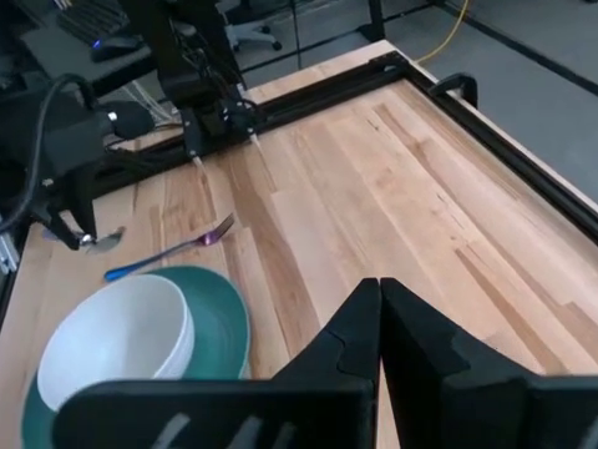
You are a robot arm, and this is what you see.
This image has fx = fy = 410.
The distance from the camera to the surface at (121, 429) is 3.8cm.
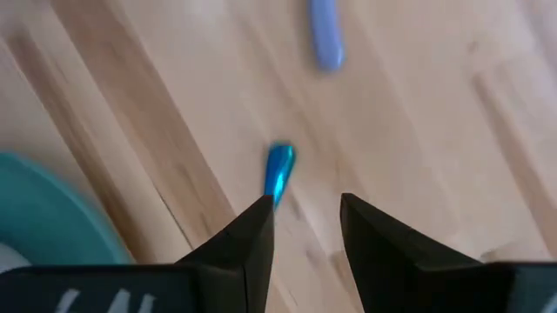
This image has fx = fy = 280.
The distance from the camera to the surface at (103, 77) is 19.9cm.
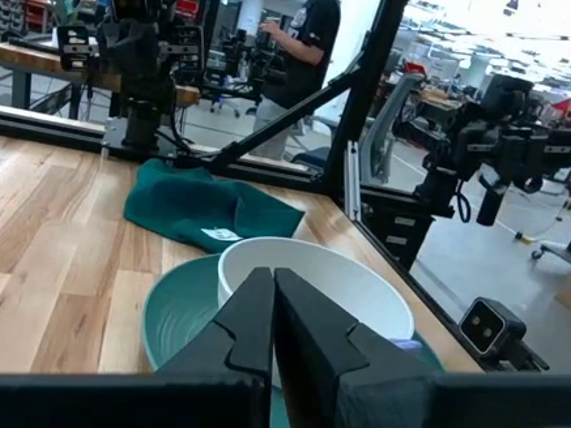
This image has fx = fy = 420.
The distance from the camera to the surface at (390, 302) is 35.7cm.
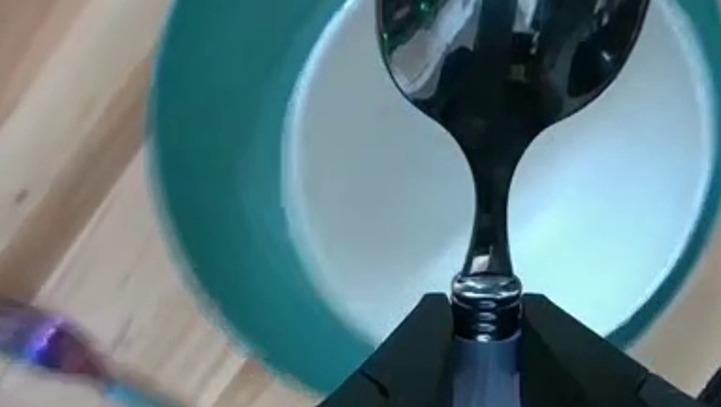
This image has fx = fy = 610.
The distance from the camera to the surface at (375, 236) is 27.1cm.
